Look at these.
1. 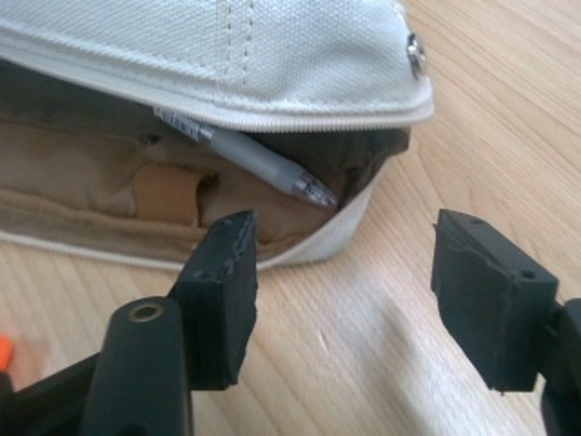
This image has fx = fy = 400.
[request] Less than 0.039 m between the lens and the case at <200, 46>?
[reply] No
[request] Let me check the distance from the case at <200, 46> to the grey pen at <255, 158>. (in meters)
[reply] 0.057
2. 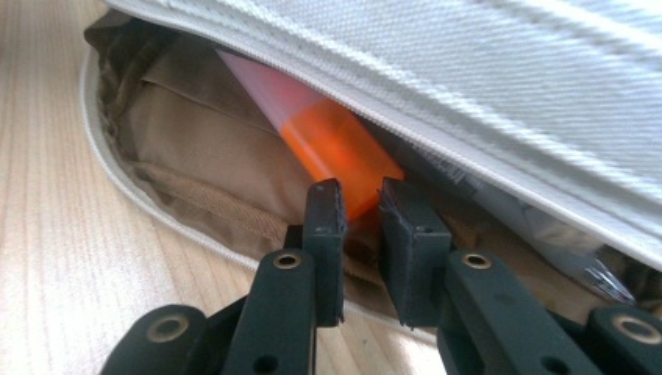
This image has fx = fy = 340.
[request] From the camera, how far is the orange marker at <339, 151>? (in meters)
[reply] 0.099
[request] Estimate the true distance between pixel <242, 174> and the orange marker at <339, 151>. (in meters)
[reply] 0.045
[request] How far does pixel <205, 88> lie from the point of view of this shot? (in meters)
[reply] 0.137
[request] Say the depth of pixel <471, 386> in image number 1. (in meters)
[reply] 0.124
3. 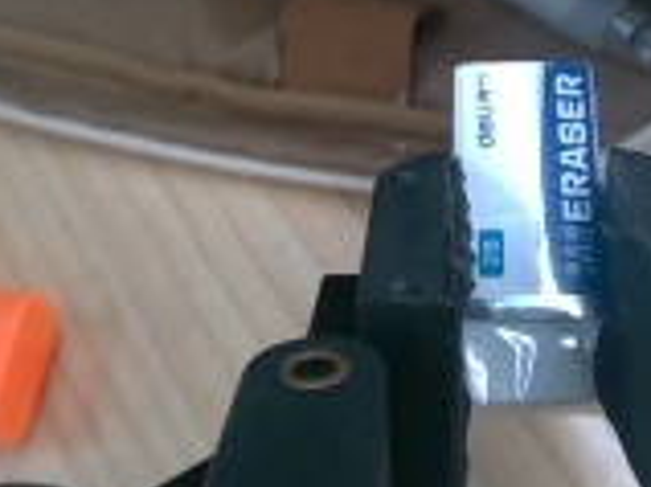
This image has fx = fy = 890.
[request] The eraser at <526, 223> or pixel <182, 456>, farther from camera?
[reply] pixel <182, 456>
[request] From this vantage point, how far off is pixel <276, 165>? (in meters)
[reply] 0.165
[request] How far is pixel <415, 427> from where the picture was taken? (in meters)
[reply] 0.072
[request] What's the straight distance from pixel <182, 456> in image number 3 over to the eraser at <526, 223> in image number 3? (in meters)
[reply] 0.087
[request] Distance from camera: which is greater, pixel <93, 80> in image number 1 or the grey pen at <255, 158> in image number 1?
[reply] grey pen at <255, 158> in image number 1
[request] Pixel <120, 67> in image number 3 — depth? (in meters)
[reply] 0.175
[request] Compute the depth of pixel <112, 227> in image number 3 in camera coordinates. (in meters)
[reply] 0.174
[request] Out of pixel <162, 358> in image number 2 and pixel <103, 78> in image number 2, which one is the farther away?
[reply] pixel <103, 78> in image number 2
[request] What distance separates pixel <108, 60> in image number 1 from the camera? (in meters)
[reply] 0.103
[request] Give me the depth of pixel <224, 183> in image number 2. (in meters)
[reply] 0.124
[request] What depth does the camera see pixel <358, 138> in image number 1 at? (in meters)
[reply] 0.149
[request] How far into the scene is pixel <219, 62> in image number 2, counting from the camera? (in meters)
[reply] 0.141
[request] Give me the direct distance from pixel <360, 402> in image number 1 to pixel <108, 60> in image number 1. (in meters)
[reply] 0.123
